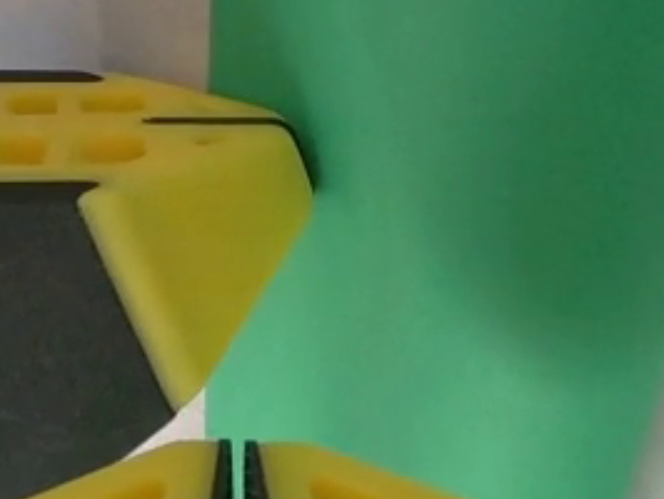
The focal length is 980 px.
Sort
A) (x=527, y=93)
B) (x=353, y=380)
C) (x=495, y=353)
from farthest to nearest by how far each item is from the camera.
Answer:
(x=353, y=380)
(x=495, y=353)
(x=527, y=93)

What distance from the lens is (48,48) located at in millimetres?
184

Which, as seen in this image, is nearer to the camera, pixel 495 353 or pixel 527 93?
pixel 527 93

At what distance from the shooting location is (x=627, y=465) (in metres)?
0.143

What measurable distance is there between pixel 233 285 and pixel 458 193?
0.034m

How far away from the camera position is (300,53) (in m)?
0.144

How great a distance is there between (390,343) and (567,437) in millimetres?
30

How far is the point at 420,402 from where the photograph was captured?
0.537ft

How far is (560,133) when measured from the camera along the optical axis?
124 millimetres

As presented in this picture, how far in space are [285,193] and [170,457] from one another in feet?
0.216

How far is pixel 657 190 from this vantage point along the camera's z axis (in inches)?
4.71

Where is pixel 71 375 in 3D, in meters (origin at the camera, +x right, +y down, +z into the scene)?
(-0.035, 0.017, 0.130)

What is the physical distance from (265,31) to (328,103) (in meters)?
0.015

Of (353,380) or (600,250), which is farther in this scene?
(353,380)

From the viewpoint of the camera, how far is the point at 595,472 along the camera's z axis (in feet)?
0.482

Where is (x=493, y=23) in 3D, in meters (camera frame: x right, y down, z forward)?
(0.020, -0.028, 0.122)

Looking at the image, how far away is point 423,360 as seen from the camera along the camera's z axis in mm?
159

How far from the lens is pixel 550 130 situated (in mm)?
124

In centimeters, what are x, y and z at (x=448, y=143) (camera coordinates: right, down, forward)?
(1.6, -1.5, 13.5)

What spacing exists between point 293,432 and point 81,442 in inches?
2.42

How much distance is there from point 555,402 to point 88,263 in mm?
69

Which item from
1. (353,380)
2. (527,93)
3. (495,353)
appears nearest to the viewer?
(527,93)

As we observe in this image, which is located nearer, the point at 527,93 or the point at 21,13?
the point at 527,93
